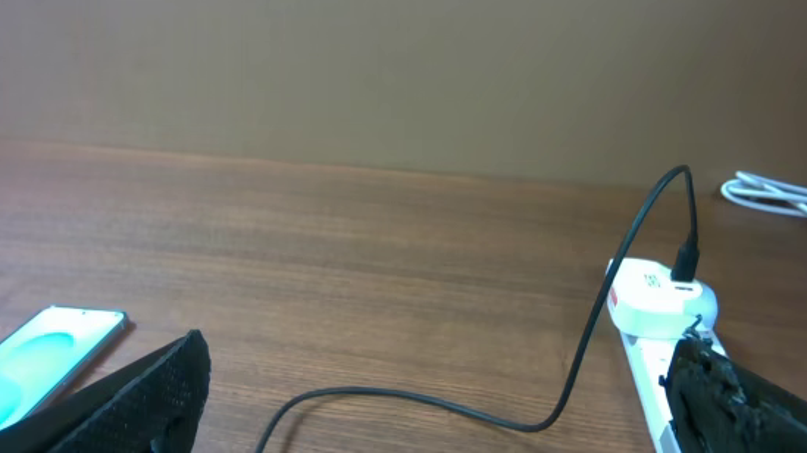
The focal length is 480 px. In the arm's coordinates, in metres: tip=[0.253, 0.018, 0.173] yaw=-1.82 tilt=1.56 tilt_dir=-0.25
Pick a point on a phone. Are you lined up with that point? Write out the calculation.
Phone: pixel (24, 372)
Going straight down, the gripper lands: below the picture
Gap right in the picture ≈ -0.260 m
Gap up in the picture ≈ 0.155 m
Picture right, in the arm's axes = (cos(yaw), sin(yaw)) = (cos(-1.82), sin(-1.82)) = (-0.247, -0.969)
Picture up, in the arm's axes = (-sin(yaw), cos(yaw)) = (0.969, -0.247)
Move = gap right × picture right + gap up × picture up = -0.260 × (-0.247, -0.969) + 0.155 × (0.969, -0.247) = (0.214, 0.214) m
New position = tip + move = (0.253, 0.018) + (0.214, 0.214) = (0.467, 0.232) m
Length of the move = √(0.214² + 0.214²) = 0.303 m
Lined up (within 0.02 m)? 0.303 ≥ 0.02, so no
